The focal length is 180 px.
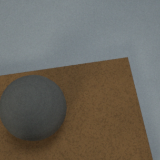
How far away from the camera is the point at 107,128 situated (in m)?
0.20

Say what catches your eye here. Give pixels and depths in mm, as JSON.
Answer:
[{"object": "box", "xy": [74, 149], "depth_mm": 197}, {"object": "ball", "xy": [33, 108], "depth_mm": 150}]

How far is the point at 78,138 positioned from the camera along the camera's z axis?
7.95 inches

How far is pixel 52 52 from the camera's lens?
27.3cm

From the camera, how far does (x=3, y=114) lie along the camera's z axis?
0.515 ft

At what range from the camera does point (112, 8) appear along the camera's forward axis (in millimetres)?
300

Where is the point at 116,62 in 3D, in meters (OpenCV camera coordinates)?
(0.046, -0.021, 0.237)

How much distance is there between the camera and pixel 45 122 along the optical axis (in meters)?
0.15

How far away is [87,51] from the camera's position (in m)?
0.27

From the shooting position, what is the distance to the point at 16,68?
26.5 cm

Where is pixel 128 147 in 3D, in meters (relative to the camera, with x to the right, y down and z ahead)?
(0.053, 0.075, 0.197)
